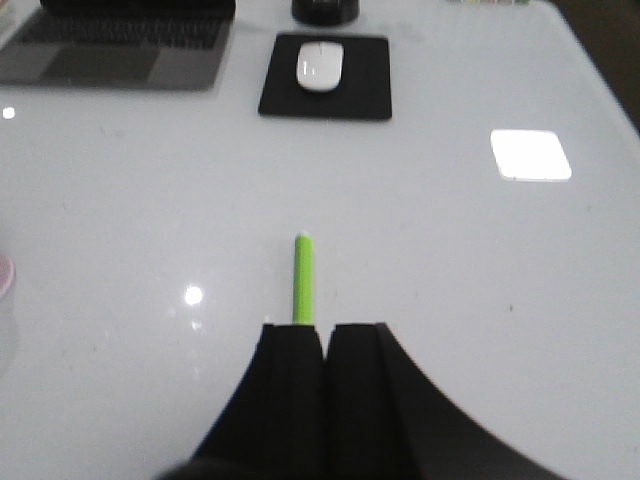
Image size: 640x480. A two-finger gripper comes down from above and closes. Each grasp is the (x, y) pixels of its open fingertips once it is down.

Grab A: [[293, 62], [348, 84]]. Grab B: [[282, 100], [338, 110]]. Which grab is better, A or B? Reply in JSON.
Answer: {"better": "A", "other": "misses"}

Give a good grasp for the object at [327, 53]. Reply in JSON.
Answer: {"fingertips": [[289, 72], [349, 76]]}

